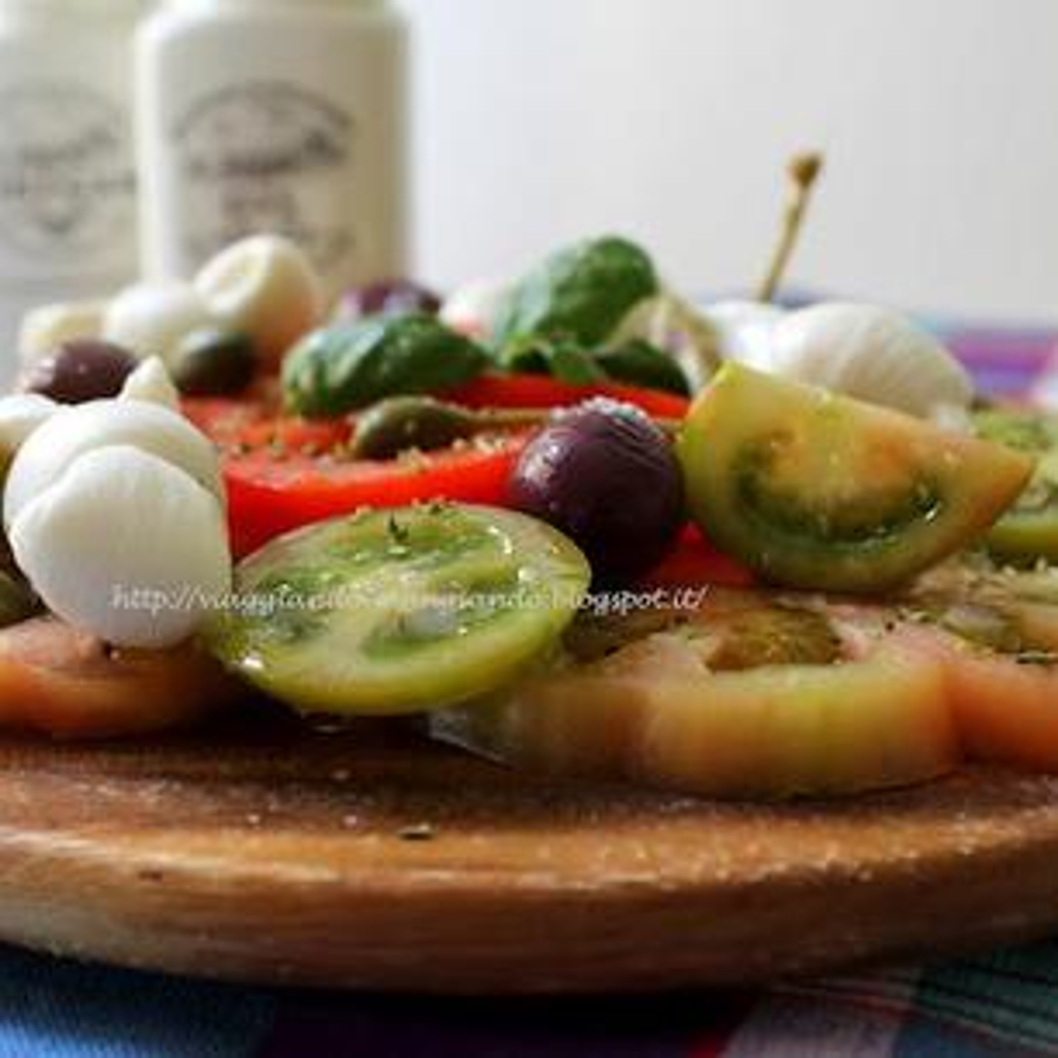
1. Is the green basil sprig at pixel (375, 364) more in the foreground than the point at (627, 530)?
No
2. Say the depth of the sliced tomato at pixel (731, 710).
~315 mm
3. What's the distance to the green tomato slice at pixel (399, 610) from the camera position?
~327 mm
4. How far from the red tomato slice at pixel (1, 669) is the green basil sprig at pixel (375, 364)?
~91 mm
